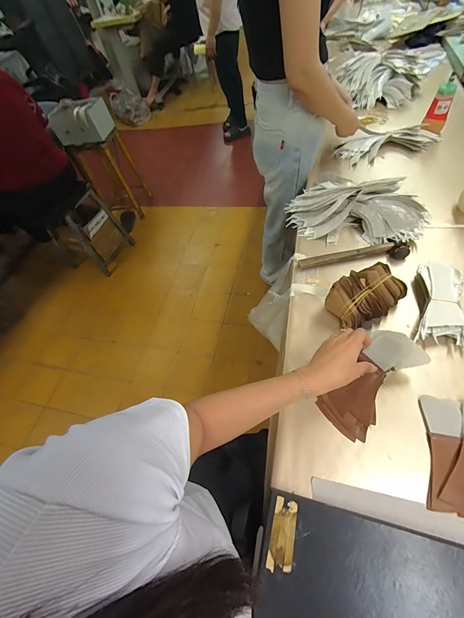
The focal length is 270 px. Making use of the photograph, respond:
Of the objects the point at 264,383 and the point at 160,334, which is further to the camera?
the point at 160,334

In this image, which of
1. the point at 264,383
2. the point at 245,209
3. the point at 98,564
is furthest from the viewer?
the point at 245,209

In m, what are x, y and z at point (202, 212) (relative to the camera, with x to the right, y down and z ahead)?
(-0.215, -0.701, 1.941)

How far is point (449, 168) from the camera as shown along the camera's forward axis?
780 mm

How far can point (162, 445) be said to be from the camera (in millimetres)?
207

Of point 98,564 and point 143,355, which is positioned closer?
point 98,564

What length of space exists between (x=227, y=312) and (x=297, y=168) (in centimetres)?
84.3

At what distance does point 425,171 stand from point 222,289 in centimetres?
104.2

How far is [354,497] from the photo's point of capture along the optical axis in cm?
39.6

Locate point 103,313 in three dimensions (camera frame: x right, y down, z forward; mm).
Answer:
(-745, 25, 1546)

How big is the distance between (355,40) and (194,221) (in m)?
1.327

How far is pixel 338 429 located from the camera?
448 millimetres

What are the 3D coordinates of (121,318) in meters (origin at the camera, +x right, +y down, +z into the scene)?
(-0.624, 0.056, 1.503)

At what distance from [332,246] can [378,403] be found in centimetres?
38.7

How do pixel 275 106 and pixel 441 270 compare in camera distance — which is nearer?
pixel 441 270

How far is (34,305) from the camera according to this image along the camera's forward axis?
1586 millimetres

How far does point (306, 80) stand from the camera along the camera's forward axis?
623 mm

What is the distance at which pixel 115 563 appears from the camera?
0.463 ft

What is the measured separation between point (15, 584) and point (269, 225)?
1.104m

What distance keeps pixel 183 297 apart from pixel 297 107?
3.580ft

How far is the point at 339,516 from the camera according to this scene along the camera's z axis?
14.45 inches

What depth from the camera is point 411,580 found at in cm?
32.6

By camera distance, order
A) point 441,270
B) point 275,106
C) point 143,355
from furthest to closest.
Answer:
point 143,355, point 275,106, point 441,270
